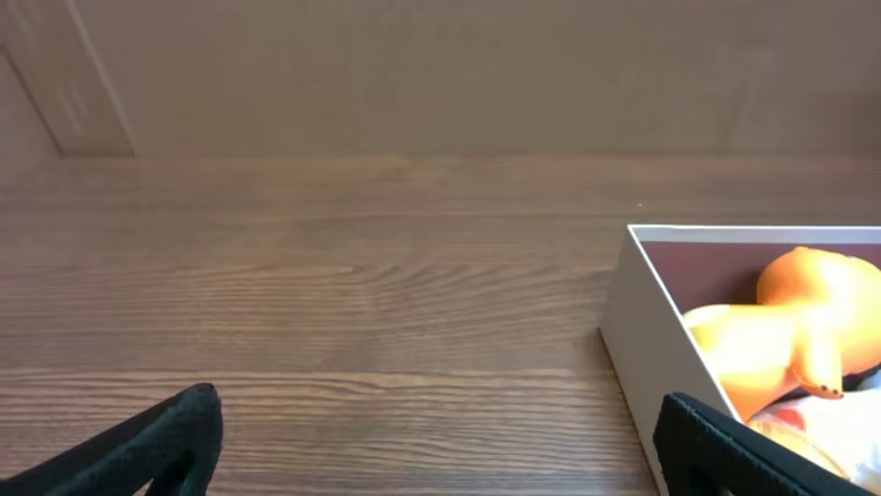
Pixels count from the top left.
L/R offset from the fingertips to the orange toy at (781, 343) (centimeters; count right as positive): +17
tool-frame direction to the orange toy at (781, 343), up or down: down
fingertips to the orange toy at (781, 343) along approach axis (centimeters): 11
